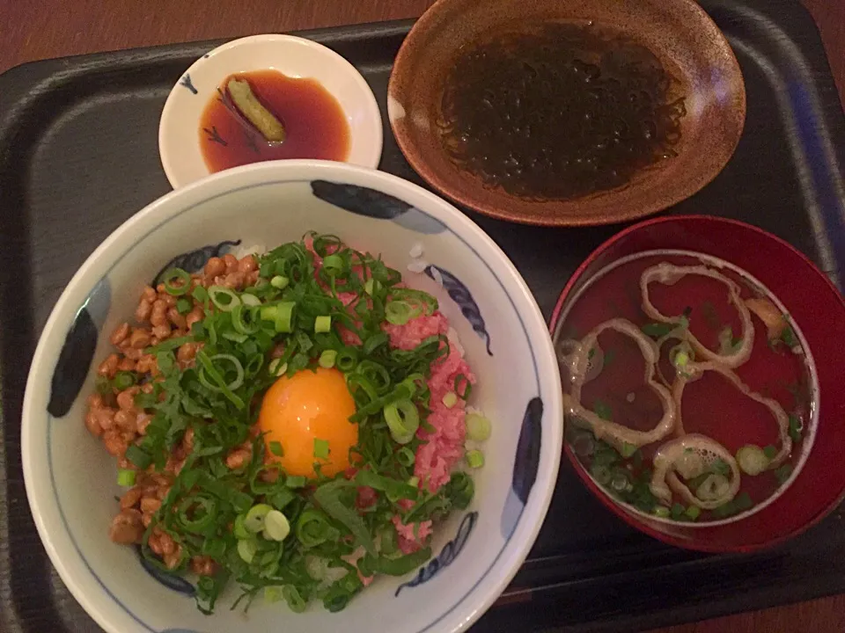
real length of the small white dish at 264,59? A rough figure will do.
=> 85 mm
